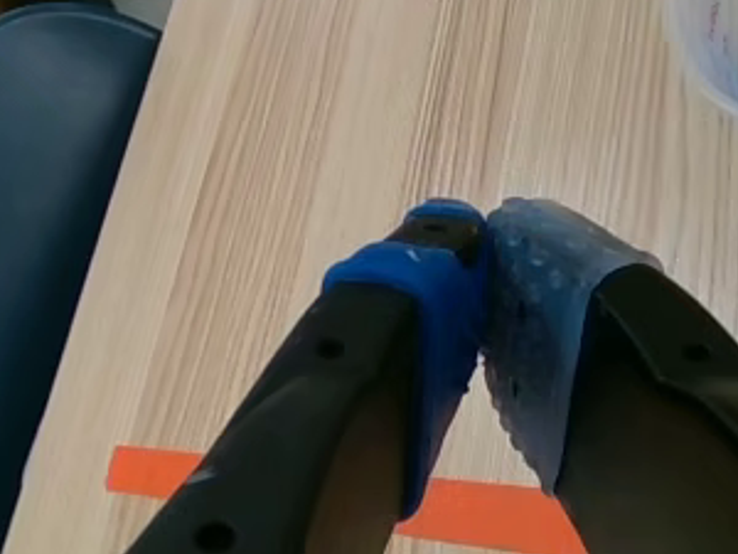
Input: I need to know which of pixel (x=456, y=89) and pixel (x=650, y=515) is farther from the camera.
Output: pixel (x=456, y=89)
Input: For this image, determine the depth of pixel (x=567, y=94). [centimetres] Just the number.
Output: 34.9
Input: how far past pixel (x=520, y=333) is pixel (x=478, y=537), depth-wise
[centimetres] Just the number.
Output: 18.5
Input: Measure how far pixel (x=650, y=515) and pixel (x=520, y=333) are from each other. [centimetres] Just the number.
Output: 3.1
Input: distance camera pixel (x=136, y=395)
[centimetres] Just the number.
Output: 43.8
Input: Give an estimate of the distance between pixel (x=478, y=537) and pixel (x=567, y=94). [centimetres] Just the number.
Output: 15.9
